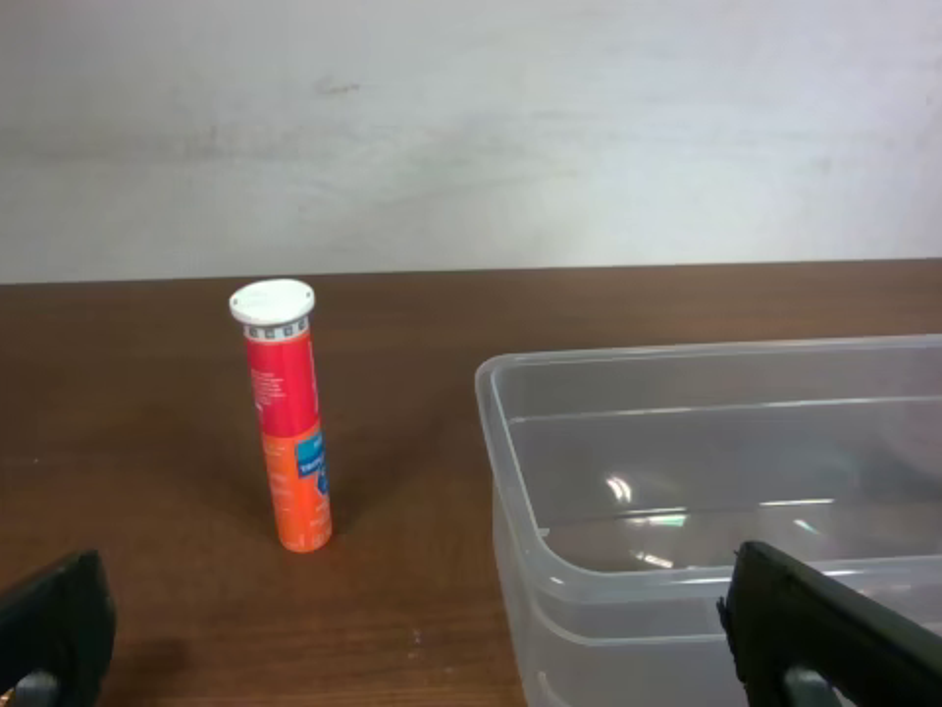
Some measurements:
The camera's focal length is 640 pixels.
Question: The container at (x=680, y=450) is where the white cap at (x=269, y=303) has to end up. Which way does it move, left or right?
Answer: right

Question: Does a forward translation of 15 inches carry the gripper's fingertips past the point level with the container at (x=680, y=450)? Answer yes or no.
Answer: yes

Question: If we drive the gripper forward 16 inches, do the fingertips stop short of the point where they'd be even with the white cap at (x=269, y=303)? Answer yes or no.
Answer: no

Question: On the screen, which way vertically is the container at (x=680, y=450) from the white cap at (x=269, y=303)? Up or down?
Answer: down

